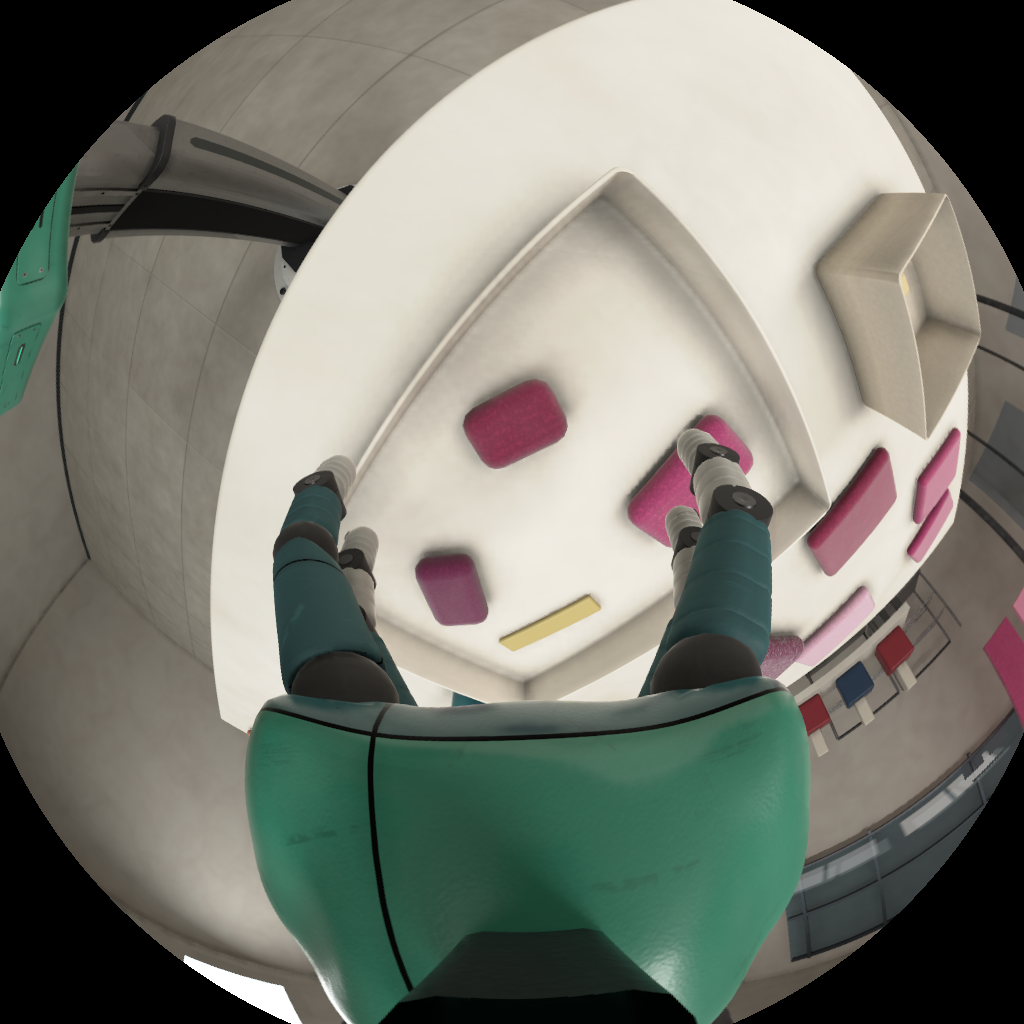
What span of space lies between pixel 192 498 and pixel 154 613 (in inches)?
92.63

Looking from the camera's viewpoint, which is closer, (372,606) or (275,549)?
(275,549)

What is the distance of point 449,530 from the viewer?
30.4 cm

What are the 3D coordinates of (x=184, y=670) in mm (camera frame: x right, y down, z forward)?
(-3482, 1685, 2055)

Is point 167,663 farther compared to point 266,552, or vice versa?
point 167,663

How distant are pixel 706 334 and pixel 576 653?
390 mm

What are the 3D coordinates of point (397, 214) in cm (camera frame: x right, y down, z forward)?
(-8.0, -20.9, 16.1)

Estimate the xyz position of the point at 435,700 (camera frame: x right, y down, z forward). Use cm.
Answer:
(-13.3, 32.8, 51.1)

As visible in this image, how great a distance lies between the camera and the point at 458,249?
18.0 cm

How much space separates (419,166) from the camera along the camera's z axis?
13.9 cm

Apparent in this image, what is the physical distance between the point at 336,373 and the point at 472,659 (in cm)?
37.5

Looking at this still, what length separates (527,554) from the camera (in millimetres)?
320

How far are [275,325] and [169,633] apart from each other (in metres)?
4.17

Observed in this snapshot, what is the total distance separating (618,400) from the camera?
23.8 centimetres

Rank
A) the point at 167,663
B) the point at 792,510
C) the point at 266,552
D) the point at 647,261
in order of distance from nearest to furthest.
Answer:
1. the point at 647,261
2. the point at 792,510
3. the point at 266,552
4. the point at 167,663

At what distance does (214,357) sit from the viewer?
0.83 meters

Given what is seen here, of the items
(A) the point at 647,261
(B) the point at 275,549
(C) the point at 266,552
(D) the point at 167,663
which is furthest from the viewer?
(D) the point at 167,663

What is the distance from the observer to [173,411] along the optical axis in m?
0.92

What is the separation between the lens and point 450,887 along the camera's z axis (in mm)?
15

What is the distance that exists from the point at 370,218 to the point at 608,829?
297 millimetres

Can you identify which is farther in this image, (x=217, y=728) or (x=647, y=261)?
(x=217, y=728)

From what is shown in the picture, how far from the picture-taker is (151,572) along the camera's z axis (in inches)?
60.33

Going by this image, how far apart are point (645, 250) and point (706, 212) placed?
7.2cm
